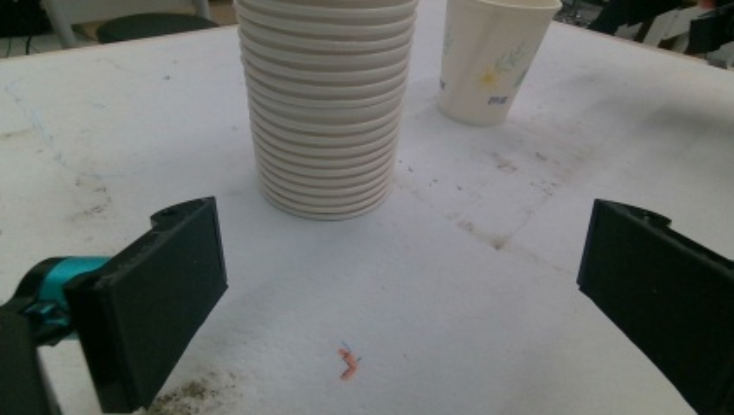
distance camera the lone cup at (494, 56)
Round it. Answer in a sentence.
The scene depth at the lone cup at (494, 56) is 9 inches.

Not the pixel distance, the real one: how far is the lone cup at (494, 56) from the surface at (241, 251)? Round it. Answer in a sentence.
Taking depth into account, the lone cup at (494, 56) and the surface at (241, 251) are 8 inches apart.

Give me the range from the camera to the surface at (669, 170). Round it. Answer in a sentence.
The distance between the lens and the surface at (669, 170) is 10 inches.

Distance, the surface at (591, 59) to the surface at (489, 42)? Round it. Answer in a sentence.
In the real scene, the surface at (591, 59) and the surface at (489, 42) are separated by 11 inches, point to point.

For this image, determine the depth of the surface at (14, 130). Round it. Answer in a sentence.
The surface at (14, 130) appears at a camera distance of 9 inches.

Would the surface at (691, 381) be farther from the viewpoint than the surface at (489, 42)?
No

